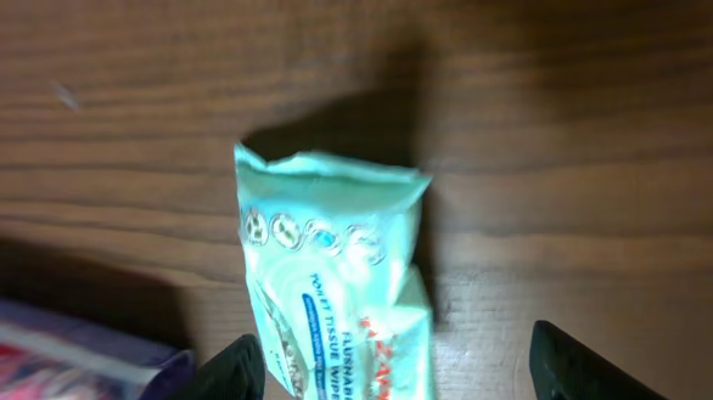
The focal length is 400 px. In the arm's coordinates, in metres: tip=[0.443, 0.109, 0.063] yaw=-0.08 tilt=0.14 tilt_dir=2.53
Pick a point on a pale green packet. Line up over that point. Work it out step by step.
Pale green packet: at (331, 206)
Spot straight below the gripper: (398, 288)
Offset right in the image ≈ -0.021 m
Offset up in the image ≈ 0.027 m
Image right, in the arm's axes = (cos(yaw), sin(yaw)) = (cos(-0.08), sin(-0.08)) = (0.997, -0.080)
Image up, in the arm's axes = (-sin(yaw), cos(yaw)) = (0.080, 0.997)
Move = offset right · image right + offset up · image up = -0.021 · (0.997, -0.080) + 0.027 · (0.080, 0.997) = (-0.019, 0.029) m
Goal = tip + move = (0.443, 0.109) + (-0.019, 0.029) = (0.424, 0.138) m
Length of the move = √((-0.019)² + 0.029²) = 0.035 m
Lined up already (within 0.02 m)? 0.035 ≥ 0.02, so no
